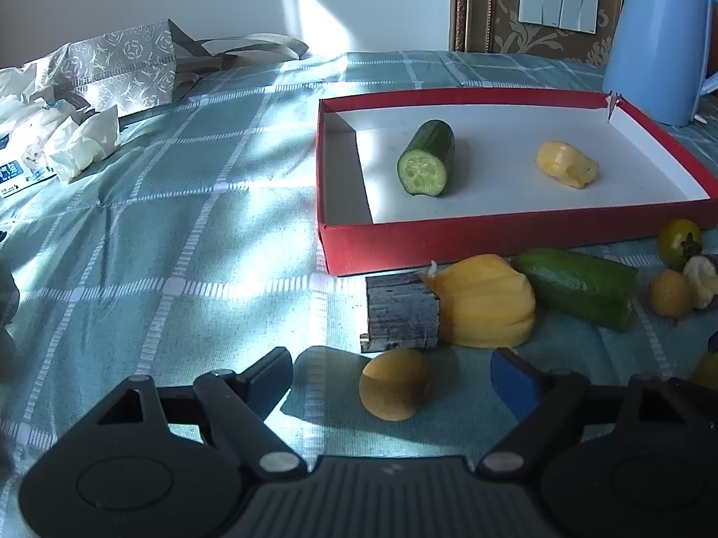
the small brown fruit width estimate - 1 inch
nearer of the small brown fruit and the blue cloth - the small brown fruit
